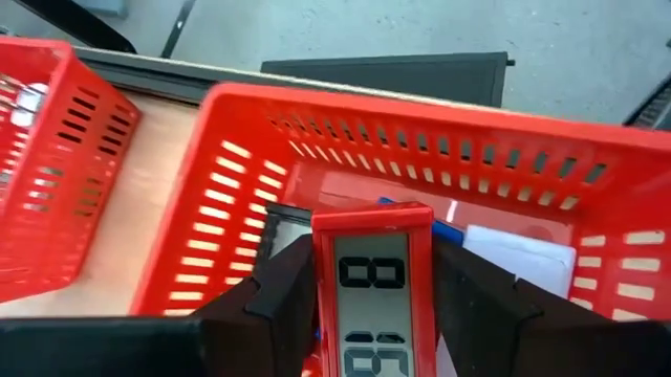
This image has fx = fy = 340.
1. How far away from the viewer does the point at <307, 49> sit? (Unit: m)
1.116 m
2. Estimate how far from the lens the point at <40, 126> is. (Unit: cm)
17.5 cm
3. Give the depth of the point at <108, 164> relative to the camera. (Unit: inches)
8.6 in
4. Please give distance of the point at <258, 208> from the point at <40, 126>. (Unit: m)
0.125 m
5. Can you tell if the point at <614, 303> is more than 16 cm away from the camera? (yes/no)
No
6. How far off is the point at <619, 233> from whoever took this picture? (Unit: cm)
9.9 cm
